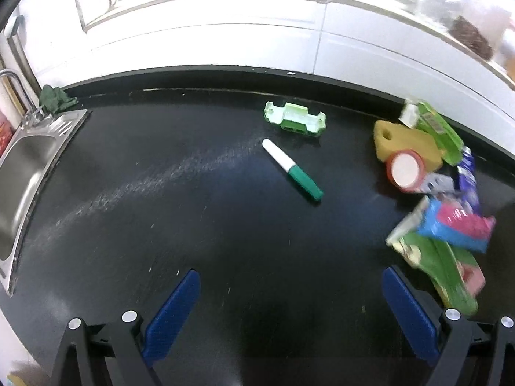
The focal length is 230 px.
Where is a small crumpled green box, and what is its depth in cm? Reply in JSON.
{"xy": [294, 118], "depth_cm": 27.3}
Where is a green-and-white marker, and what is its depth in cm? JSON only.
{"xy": [291, 174], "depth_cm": 24.9}
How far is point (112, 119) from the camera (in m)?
0.28
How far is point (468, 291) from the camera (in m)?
0.17
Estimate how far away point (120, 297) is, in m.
0.17
